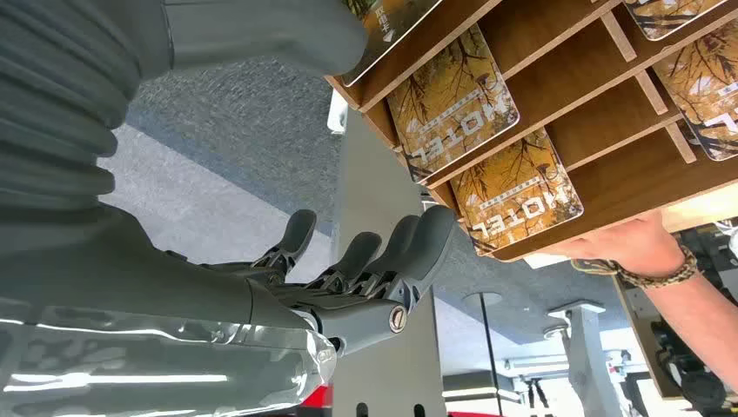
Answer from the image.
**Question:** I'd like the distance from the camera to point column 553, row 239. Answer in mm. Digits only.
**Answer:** 162

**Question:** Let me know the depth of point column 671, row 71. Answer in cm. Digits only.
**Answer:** 12.4

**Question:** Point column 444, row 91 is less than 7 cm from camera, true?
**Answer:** No.

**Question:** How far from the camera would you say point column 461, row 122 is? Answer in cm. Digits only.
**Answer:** 14.1

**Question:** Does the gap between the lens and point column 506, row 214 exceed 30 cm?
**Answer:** No.

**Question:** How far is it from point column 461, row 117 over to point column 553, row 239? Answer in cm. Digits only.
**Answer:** 6.9

